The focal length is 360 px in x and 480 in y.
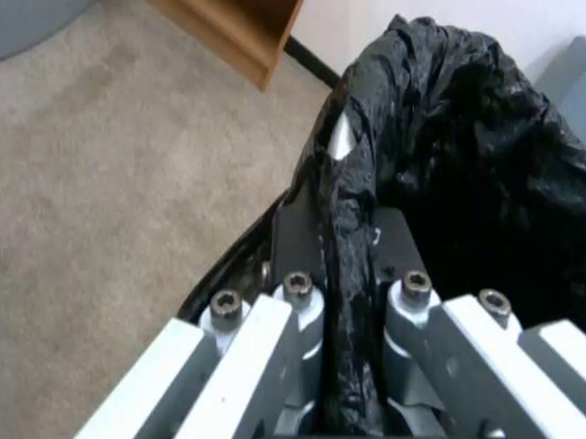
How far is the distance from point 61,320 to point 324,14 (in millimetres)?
1044

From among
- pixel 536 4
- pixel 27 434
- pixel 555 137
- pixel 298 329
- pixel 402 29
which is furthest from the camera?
pixel 536 4

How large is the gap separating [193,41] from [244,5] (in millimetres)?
223

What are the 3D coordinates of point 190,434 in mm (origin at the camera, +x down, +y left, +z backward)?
(26, 16, -59)

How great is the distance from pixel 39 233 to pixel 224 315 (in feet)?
1.571

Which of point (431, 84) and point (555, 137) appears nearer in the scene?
point (431, 84)

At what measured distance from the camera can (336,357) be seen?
3.49 inches

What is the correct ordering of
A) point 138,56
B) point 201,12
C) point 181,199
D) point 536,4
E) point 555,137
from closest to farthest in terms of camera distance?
point 555,137 < point 181,199 < point 138,56 < point 201,12 < point 536,4

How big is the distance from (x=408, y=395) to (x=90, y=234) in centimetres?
50.7

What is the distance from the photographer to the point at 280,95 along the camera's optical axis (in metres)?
1.042

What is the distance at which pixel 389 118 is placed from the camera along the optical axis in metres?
0.139

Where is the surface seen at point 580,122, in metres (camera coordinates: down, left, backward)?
(-0.234, -0.922, -1.108)

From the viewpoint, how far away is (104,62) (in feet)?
2.277

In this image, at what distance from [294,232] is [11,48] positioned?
0.669 metres

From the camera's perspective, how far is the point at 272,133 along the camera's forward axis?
2.949 feet

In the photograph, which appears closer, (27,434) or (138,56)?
(27,434)

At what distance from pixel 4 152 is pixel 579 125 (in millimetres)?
1457

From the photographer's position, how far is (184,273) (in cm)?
54.4

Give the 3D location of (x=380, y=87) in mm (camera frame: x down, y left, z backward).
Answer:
(-37, -33, -131)

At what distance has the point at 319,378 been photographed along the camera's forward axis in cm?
9.3

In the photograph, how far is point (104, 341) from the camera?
0.433 metres

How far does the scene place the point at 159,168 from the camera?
2.066ft

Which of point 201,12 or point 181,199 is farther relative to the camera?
point 201,12
